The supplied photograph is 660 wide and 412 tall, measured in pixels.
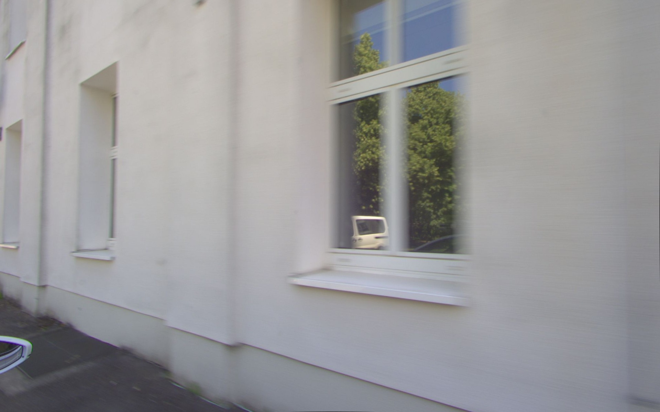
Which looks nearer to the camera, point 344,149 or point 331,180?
point 331,180

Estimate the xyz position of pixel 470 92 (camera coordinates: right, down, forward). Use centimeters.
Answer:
(82, -68, 198)

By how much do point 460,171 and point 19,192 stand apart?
8736 millimetres

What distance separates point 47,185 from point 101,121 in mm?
1433

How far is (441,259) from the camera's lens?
647 cm

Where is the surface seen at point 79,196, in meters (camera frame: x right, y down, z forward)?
(-3.47, -0.20, 4.67)

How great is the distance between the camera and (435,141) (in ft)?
22.9

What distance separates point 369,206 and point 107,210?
15.2 ft

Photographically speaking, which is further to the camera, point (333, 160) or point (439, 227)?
point (439, 227)

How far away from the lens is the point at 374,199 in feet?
23.9

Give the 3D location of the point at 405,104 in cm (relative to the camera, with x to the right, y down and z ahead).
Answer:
(54, -74, 239)

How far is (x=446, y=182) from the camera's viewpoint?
21.2ft

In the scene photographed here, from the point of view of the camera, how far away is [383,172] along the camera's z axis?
770 cm

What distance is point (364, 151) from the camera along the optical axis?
6986mm

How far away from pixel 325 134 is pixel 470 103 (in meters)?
1.11

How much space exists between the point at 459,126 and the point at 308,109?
4.29m

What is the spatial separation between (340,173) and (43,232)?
17.0 feet

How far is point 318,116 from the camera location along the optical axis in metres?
2.61

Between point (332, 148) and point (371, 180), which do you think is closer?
point (332, 148)

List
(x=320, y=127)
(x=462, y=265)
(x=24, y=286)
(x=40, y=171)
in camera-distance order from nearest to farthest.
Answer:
(x=320, y=127)
(x=462, y=265)
(x=40, y=171)
(x=24, y=286)

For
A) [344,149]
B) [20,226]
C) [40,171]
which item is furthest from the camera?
[20,226]

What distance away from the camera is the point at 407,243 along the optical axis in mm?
2345

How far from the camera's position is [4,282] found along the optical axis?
666 cm
